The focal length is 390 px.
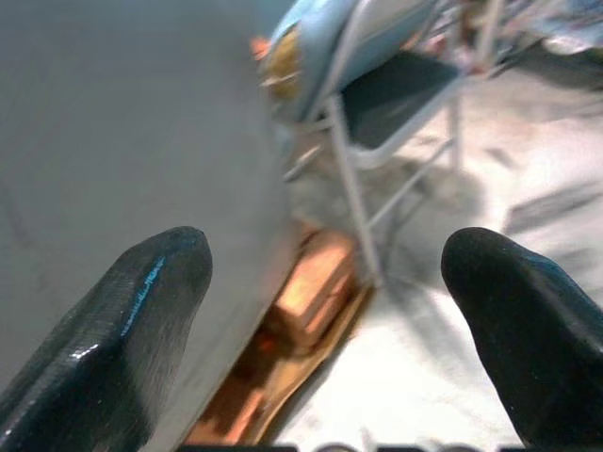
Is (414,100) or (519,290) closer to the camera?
(519,290)

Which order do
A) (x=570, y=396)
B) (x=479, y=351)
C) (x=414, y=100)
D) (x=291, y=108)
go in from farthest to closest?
1. (x=414, y=100)
2. (x=291, y=108)
3. (x=479, y=351)
4. (x=570, y=396)

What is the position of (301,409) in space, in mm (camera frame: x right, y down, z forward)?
(-6, 380, 794)

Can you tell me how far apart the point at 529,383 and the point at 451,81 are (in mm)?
885

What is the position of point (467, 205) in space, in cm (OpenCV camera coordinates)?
(45.9, -5.5, 107.9)

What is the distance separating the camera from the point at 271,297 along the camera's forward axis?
0.727 metres

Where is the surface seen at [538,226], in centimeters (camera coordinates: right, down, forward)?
(61.4, 0.3, 100.5)

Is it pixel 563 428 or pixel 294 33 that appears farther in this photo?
pixel 294 33

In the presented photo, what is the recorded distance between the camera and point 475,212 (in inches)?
41.75

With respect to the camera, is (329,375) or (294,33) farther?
(329,375)

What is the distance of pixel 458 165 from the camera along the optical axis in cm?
105.8

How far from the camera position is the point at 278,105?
59.3 centimetres

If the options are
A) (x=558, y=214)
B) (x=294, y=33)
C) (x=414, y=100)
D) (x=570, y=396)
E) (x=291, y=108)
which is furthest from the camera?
(x=558, y=214)

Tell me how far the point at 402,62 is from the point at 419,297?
54.7cm

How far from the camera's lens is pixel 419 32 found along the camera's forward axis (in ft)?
2.859

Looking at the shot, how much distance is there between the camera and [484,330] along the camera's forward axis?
0.083 m

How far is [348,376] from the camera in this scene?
82.6 cm

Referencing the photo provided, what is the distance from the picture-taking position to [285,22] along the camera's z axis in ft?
1.690

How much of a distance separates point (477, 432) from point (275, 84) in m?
0.726

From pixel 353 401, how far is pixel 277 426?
6.41 inches

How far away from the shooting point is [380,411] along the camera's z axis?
77.5cm

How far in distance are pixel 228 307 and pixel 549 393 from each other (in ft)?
1.834

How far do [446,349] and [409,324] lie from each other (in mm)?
93
